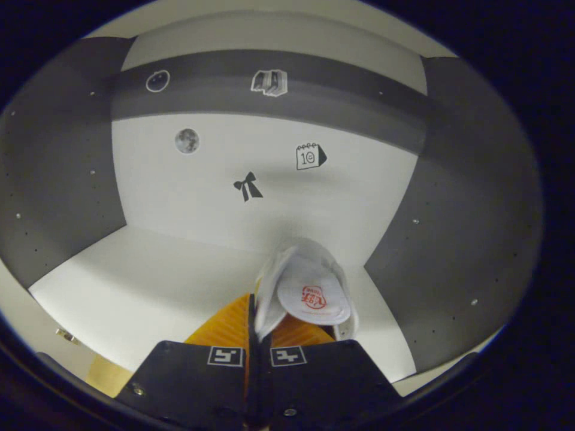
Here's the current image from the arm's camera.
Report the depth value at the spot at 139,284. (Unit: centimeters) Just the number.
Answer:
17.7
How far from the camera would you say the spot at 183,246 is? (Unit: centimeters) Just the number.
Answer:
29.2
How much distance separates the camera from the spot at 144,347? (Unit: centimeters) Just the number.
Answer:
9.9
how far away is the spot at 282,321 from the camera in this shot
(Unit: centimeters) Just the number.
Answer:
10.0
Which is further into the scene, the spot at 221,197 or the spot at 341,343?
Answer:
spot at 221,197
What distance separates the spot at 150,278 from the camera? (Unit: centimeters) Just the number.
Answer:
19.5
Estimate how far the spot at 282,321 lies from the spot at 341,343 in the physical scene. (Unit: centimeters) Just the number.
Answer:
4.3
